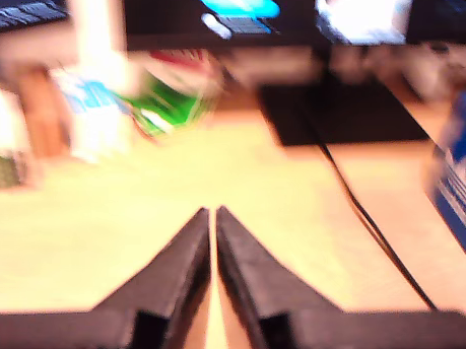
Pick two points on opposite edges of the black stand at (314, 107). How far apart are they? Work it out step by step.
True size ≈ 19.0 cm
Edge pixels: (263, 110), (401, 104)
Size in pixels = √((401 − 263)² + (110 − 104)²) = 138 px
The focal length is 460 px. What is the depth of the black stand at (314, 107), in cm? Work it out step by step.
Distance from the camera = focal length × true size ÷ size in pixels = 460 × 19.0 ÷ 138 = 63.3 cm
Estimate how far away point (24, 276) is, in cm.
39.1
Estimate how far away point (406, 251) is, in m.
0.417
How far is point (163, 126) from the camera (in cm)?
57.3
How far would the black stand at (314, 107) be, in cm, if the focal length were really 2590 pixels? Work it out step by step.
Distance from the camera = focal length × true size ÷ size in pixels = 2590 × 19.0 ÷ 138 = 356.6 cm
